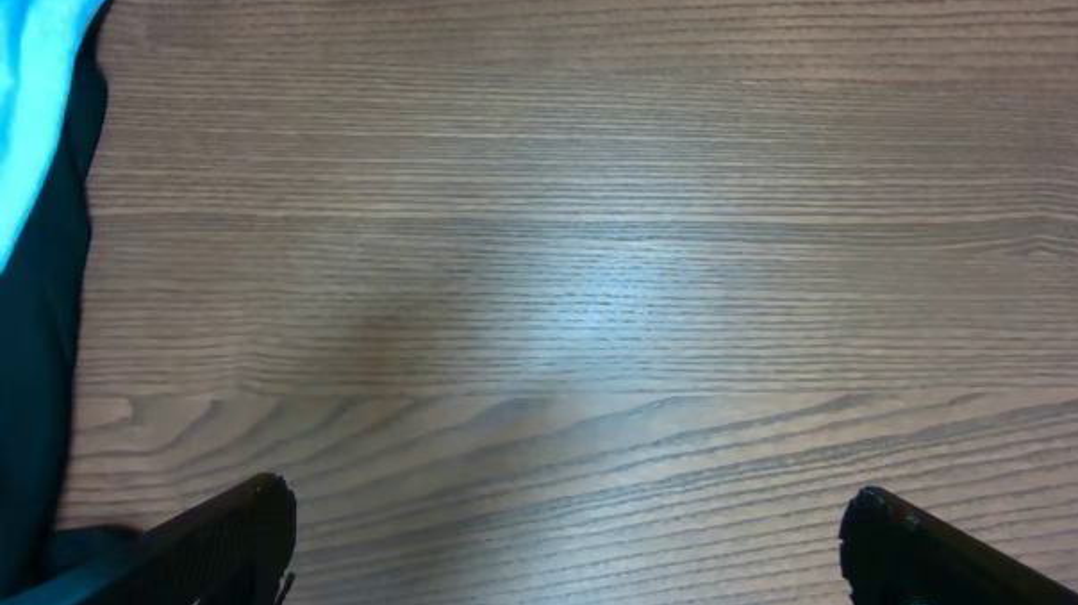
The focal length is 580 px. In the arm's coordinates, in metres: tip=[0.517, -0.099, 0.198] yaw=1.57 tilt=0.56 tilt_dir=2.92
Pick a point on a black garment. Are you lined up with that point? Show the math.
Black garment: at (41, 281)
Spot straight below the gripper: (516, 403)
Error right in the image ≈ -0.215 m
Error up in the image ≈ 0.055 m
Image right, in the arm's axes = (cos(yaw), sin(yaw)) = (cos(1.57), sin(1.57)) = (0.001, 1.000)
Image up, in the arm's axes = (-sin(yaw), cos(yaw)) = (-1.000, 0.001)
Move = error right × image right + error up × image up = -0.215 × (0.001, 1.000) + 0.055 × (-1.000, 0.001) = (-0.055, -0.215) m
Goal = tip + move = (0.517, -0.099) + (-0.055, -0.215) = (0.462, -0.314) m
Distance to move = √((-0.055)² + (-0.215)²) = 0.222 m
Lined up (within 0.02 m)? 0.222 ≥ 0.02, so no
